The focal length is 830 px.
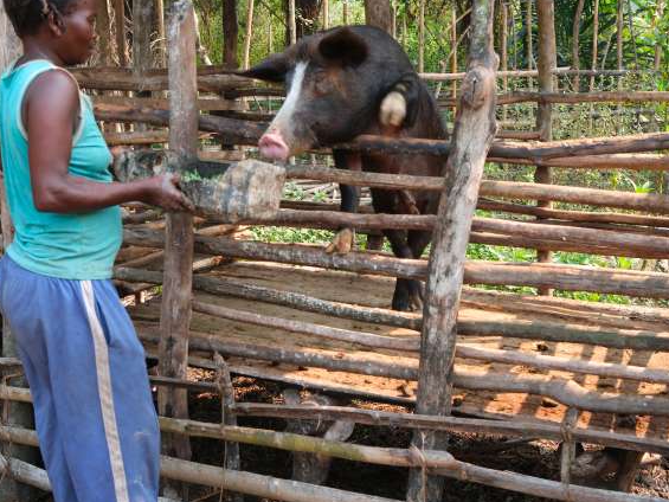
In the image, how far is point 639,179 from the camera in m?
9.18

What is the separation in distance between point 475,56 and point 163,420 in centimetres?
201

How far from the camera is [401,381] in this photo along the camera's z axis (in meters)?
3.79

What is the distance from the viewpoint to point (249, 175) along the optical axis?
2.33m

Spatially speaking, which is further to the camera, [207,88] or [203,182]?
[207,88]

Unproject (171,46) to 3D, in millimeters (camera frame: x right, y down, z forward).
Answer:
(-656, -820, 3282)

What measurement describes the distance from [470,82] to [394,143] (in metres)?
0.50

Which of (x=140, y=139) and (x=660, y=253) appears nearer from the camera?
(x=660, y=253)

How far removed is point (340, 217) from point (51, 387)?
1.37 metres

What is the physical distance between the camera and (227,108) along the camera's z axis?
218 inches

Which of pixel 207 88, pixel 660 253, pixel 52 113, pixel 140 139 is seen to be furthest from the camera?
pixel 207 88

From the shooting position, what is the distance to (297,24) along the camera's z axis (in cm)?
1357

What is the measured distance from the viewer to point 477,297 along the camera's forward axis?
4.46 metres

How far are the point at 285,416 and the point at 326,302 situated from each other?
508 millimetres

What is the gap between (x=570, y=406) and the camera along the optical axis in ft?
10.3

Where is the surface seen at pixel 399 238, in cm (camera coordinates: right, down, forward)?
(35, -7, 447)

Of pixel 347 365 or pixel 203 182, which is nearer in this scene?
pixel 203 182

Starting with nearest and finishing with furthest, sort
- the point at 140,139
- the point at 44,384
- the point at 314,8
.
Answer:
the point at 44,384
the point at 140,139
the point at 314,8

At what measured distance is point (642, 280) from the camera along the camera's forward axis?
125 inches

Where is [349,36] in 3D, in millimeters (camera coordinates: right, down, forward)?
(75, -1053, 4046)

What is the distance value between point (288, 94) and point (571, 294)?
3.67 metres

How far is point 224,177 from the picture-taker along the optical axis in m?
2.33

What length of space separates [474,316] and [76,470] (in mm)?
2396
